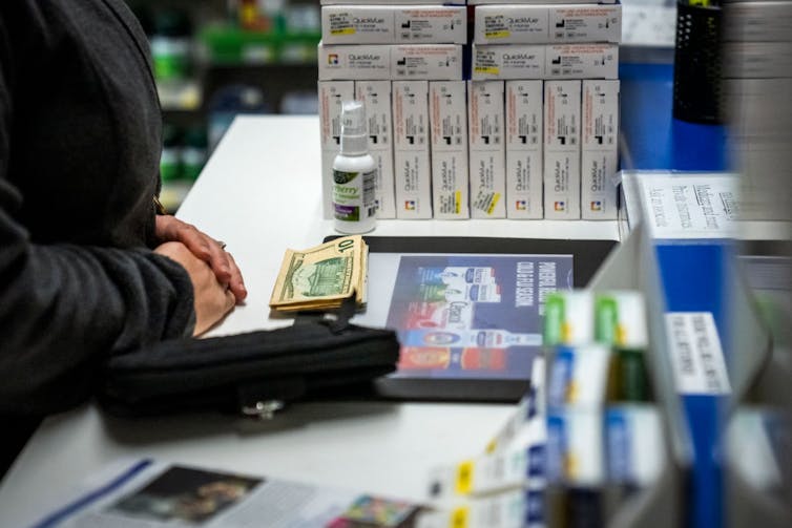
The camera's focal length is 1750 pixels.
(1) Say which is nearer to the lens: the white spray bottle @ <354, 174> or the black zippered pouch @ <248, 371>. Tell me briefly.
Solution: The black zippered pouch.
(2) how far away is the black zippered pouch @ <248, 371> from the product box on shelf @ <545, 61>
Tell me briefly.
Solution: I get 0.49 meters.
(3) how much further is the product box on shelf @ <545, 61> than point <222, 453> from the cam
Tell me briefly.
Solution: The product box on shelf @ <545, 61> is farther by 0.34 meters.
